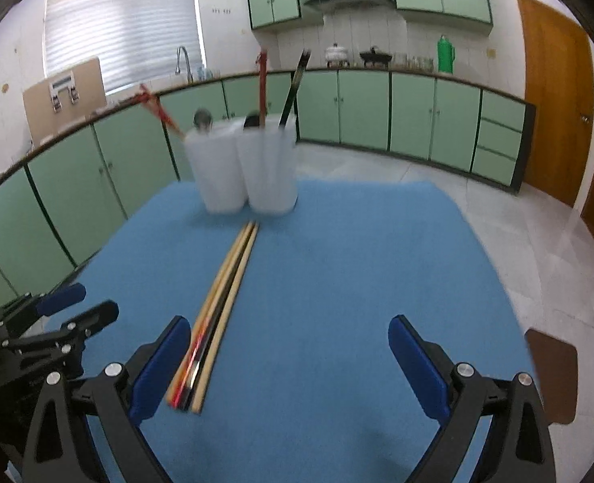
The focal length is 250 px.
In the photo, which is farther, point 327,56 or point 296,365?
point 327,56

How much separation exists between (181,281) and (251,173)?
16.0 cm

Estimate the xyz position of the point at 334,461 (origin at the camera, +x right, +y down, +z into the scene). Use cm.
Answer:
(2.5, 14.0, 10.9)

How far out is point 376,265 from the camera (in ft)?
0.82

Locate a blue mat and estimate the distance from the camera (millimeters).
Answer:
(349, 269), 248 millimeters

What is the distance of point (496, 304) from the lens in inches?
7.35

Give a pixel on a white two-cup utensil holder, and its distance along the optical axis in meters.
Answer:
(247, 171), 0.309 meters

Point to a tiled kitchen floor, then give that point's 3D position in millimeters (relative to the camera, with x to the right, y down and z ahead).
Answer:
(410, 169), at (881, -566, 1721)

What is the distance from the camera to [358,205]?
0.35 m

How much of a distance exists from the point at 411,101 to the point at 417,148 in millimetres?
393

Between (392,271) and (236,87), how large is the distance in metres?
1.82

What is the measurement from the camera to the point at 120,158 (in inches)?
42.31

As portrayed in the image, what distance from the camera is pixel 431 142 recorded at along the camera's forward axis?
1.64 meters

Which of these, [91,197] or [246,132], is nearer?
[246,132]

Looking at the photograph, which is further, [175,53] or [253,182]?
[175,53]

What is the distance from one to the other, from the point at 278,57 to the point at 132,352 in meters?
3.20

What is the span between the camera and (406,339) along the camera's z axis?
0.289 feet

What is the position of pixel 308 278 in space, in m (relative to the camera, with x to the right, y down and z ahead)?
(0.011, 0.037, 0.243)

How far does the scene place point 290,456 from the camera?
0.375ft

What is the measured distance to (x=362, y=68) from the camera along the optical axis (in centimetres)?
160.0
